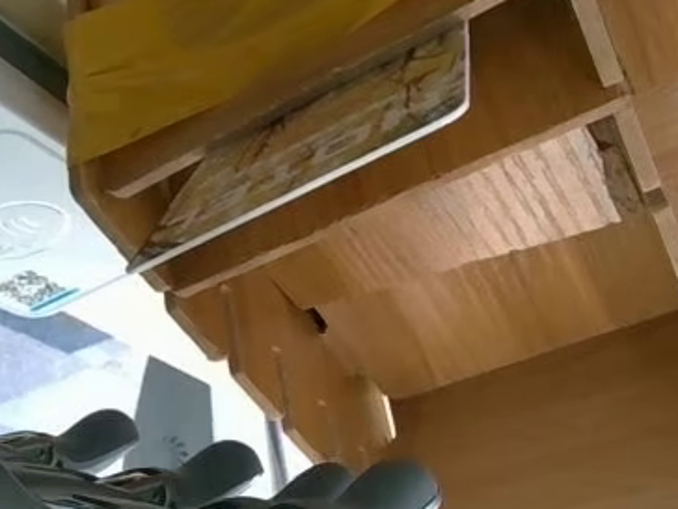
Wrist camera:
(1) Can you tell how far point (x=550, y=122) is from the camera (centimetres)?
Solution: Looks like 15.3 centimetres.
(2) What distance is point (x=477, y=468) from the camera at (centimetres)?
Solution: It's roughly 25.8 centimetres from the lens.
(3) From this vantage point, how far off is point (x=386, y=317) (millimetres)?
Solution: It's about 249 millimetres away.
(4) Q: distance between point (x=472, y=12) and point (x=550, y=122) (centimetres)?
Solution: I'd say 2.6 centimetres.
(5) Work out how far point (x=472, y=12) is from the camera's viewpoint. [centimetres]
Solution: The depth is 14.1 centimetres.
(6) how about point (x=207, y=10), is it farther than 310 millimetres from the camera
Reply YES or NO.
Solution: NO
